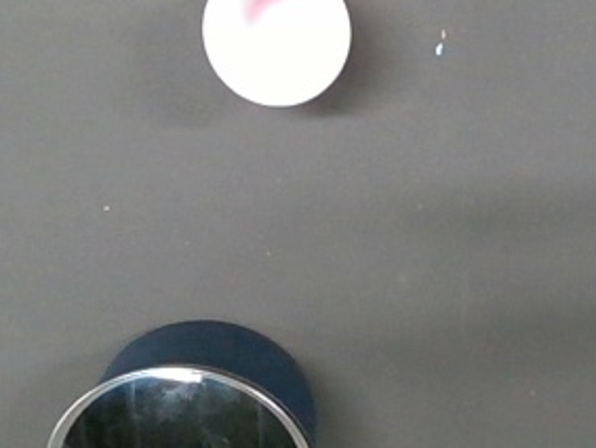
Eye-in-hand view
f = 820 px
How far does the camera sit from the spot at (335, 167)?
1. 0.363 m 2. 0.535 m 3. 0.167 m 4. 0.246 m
2. 0.535 m
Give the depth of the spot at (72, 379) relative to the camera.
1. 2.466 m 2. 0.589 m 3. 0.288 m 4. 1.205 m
2. 0.589 m
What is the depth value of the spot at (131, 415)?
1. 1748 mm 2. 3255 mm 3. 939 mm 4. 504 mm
4. 504 mm
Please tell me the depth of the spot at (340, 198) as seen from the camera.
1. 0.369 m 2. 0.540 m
2. 0.540 m
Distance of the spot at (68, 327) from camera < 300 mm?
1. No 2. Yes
1. No
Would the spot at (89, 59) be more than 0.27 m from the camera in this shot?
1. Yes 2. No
1. Yes
